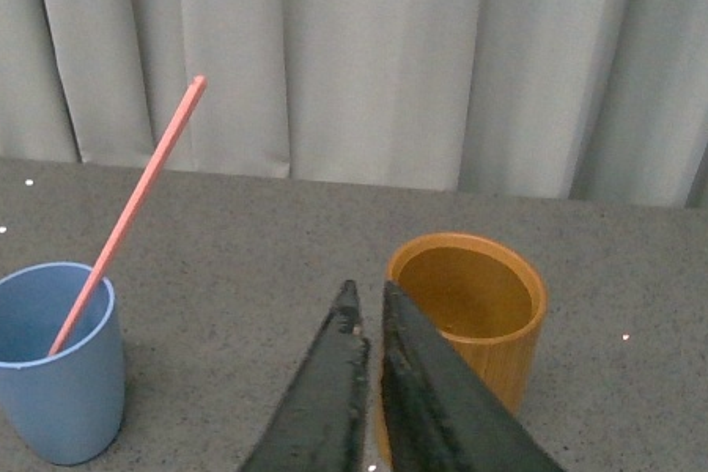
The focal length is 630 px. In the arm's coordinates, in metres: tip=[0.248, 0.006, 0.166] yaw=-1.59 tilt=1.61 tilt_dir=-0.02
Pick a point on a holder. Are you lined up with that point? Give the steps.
Holder: pixel (468, 313)
Where the gripper would land if lowered straight down: (351, 296)
Error right in the picture ≈ 0.083 m
Error up in the picture ≈ 0.210 m (measured parallel to the ground, though from here the point appears below the landing spot)
Picture right, in the arm's axes = (cos(yaw), sin(yaw)) = (cos(-1.59), sin(-1.59)) = (-0.019, -1.000)
Picture up, in the arm's axes = (-sin(yaw), cos(yaw)) = (1.000, -0.019)
Move = error right × picture right + error up × picture up = 0.083 × (-0.019, -1.000) + 0.210 × (1.000, -0.019) = (0.208, -0.087) m
Goal = tip + move = (0.248, 0.006) + (0.208, -0.087) = (0.456, -0.081) m
Distance to move = √(0.208² + (-0.087)²) = 0.225 m
Lined up (within 0.02 m)? 0.225 ≥ 0.02, so no
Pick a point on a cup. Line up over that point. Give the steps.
Cup: pixel (47, 386)
Where the gripper would land if lowered straight down: (351, 296)
Error right in the picture ≈ -0.147 m
Error up in the picture ≈ 0.151 m (measured parallel to the ground, though from here the point appears below the landing spot)
Picture right, in the arm's axes = (cos(yaw), sin(yaw)) = (cos(-1.59), sin(-1.59)) = (-0.019, -1.000)
Picture up, in the arm's axes = (-sin(yaw), cos(yaw)) = (1.000, -0.019)
Move = error right × picture right + error up × picture up = -0.147 × (-0.019, -1.000) + 0.151 × (1.000, -0.019) = (0.154, 0.144) m
Goal = tip + move = (0.248, 0.006) + (0.154, 0.144) = (0.402, 0.150) m
Distance to move = √(0.154² + 0.144²) = 0.211 m
Lined up before moving (within 0.02 m)? 0.211 ≥ 0.02, so no
